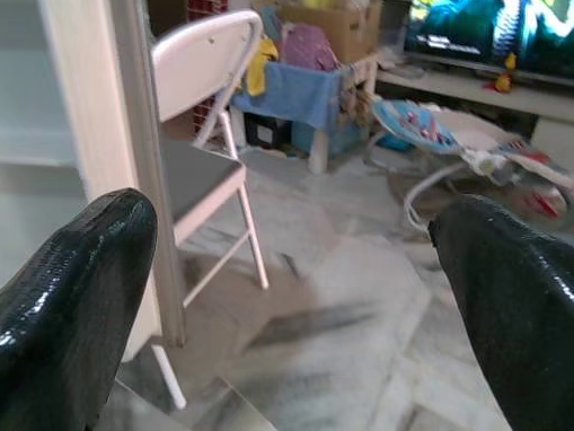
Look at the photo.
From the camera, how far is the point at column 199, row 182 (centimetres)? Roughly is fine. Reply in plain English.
Approximately 95 cm.
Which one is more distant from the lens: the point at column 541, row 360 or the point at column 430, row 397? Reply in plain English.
The point at column 430, row 397 is more distant.
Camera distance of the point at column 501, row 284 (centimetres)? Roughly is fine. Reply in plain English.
Around 8 cm.
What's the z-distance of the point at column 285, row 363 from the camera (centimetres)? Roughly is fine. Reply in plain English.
107 cm, roughly.
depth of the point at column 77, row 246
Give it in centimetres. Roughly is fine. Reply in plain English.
I'd say 7 cm.
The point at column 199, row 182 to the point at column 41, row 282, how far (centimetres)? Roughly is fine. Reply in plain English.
Approximately 91 cm.
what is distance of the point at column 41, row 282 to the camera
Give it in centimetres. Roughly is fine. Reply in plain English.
Roughly 6 cm from the viewpoint.
